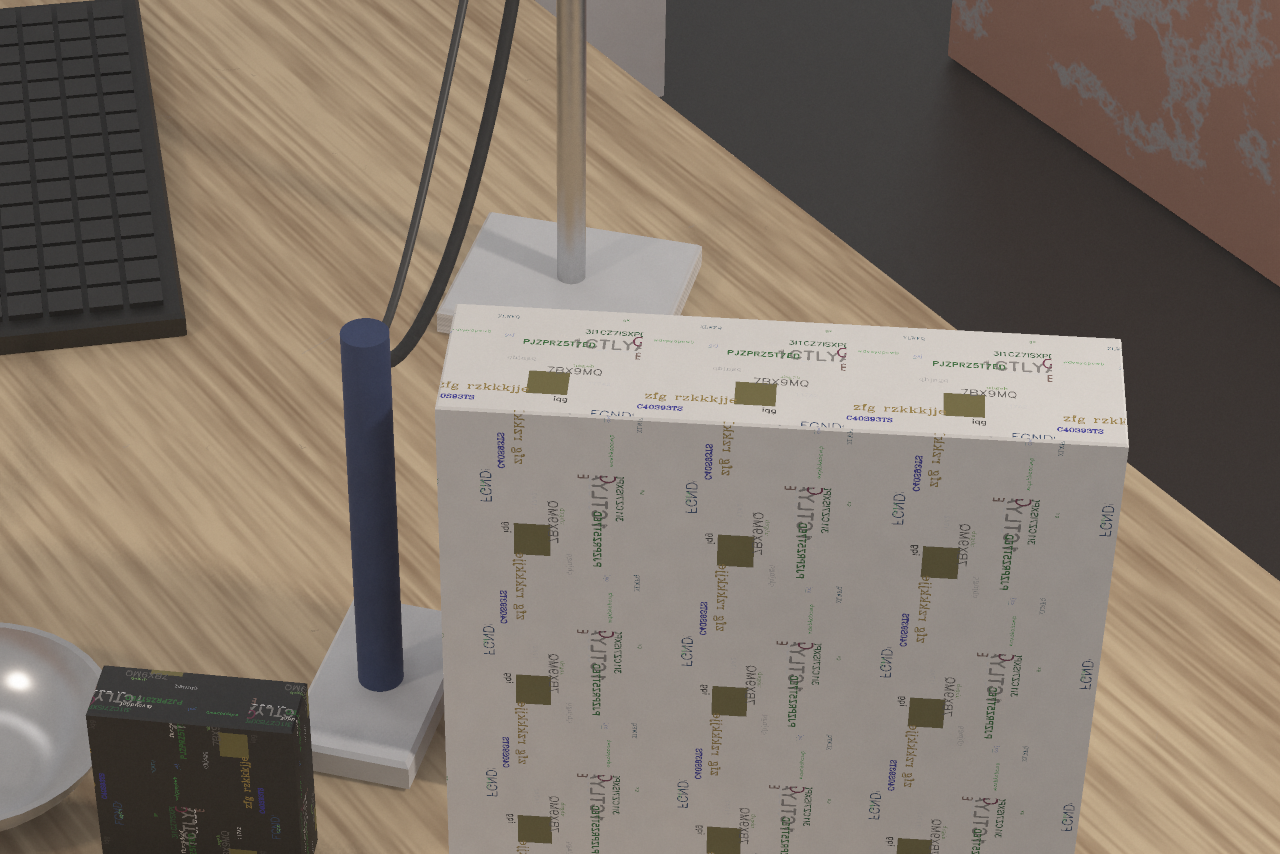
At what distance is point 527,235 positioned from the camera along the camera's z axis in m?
1.620

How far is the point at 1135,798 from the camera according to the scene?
1337 mm

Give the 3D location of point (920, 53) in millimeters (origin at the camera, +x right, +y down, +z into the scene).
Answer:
(262, -348, 3067)

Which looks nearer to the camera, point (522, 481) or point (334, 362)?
point (522, 481)

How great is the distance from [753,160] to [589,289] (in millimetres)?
1353

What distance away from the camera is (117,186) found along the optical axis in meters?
1.645

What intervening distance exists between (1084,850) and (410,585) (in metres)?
0.319

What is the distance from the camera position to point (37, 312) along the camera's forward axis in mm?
1560

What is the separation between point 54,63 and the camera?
1.735m

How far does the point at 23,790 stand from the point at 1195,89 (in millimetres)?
1673

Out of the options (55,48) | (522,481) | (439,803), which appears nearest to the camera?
(522,481)

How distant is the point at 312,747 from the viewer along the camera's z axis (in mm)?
1334

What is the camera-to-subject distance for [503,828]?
3.761ft

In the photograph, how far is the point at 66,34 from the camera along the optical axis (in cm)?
175.8

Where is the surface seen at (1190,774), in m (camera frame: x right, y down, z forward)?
(0.226, 0.142, 1.348)

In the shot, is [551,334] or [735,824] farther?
[735,824]

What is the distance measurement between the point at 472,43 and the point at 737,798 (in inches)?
29.56

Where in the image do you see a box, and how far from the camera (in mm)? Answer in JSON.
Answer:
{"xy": [201, 764], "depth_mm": 1252}
